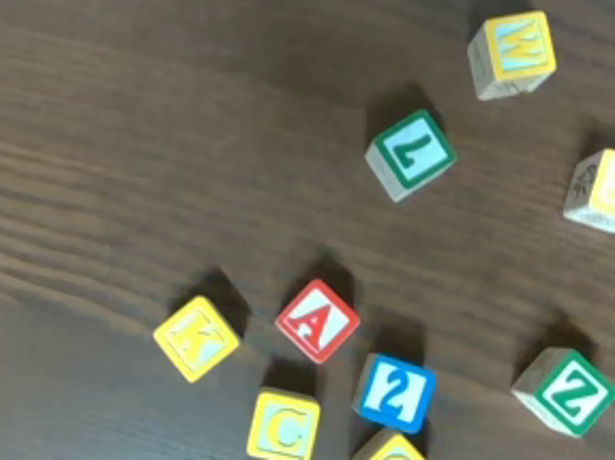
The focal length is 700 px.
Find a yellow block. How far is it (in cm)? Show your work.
Position in the image: (281, 439)
Opposite edges: (254, 421), (315, 434)
Apparent size = sqrt((315 - 254)^2 + (434 - 421)^2) = 62 px
Physical size: about 2.9 cm
Depth = focal length * physical size / apparent size = 700 * 2.9 / 62 = 32.7 cm
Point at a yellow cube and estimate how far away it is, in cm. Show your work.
Position in the image: (196, 339)
Opposite edges: (175, 312), (215, 362)
Apparent size = sqrt((215 - 175)^2 + (362 - 312)^2) = 64 px
Physical size: about 3.0 cm
Depth = focal length * physical size / apparent size = 700 * 3.0 / 64 = 32.8 cm
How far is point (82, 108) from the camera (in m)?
0.365
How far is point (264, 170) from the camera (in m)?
0.361
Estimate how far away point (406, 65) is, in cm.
36.2
